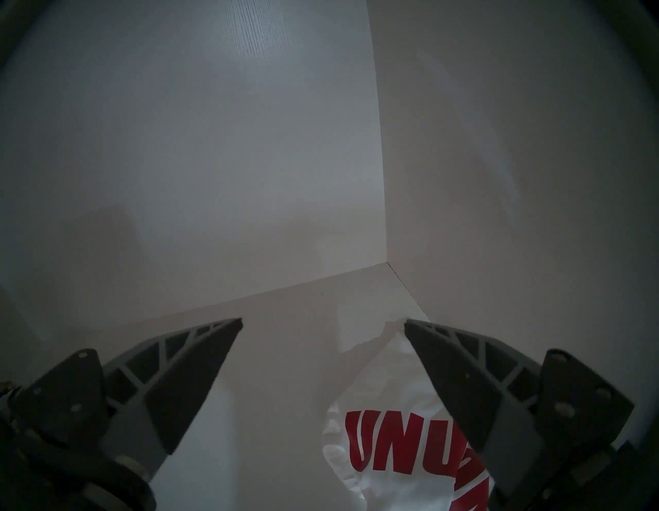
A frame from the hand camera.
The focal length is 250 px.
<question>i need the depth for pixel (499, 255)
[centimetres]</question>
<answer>23</answer>
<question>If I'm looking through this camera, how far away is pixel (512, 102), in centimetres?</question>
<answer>17</answer>
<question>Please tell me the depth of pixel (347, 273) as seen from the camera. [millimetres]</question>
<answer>553</answer>
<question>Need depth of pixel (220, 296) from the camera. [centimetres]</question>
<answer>53</answer>
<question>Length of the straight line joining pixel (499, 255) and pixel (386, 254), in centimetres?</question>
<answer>32</answer>
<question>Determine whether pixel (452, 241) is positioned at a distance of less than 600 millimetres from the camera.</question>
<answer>yes</answer>
